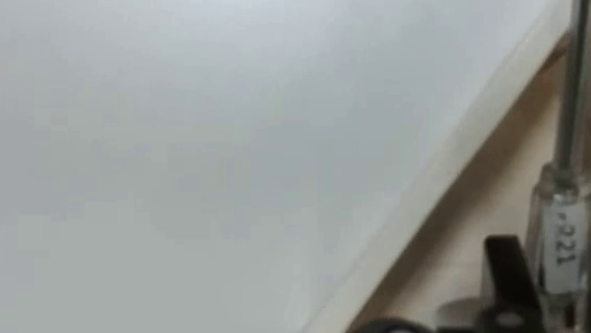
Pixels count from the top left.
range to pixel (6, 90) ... 20.1 cm
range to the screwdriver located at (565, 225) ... 15.2 cm
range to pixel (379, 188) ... 18.6 cm
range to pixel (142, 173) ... 19.7 cm
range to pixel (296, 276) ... 19.4 cm
